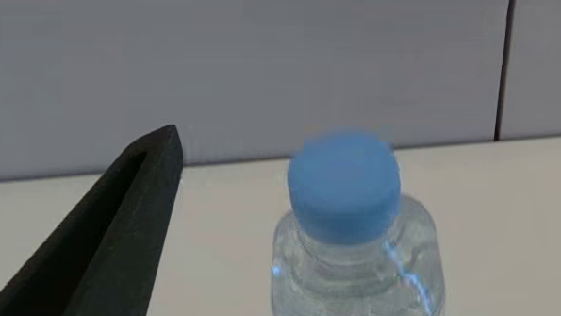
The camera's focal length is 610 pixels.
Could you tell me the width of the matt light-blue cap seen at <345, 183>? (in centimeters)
3.1

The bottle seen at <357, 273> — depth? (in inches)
7.2

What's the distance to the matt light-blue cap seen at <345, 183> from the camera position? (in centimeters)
17.0

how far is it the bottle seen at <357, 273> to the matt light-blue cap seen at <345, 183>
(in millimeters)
31

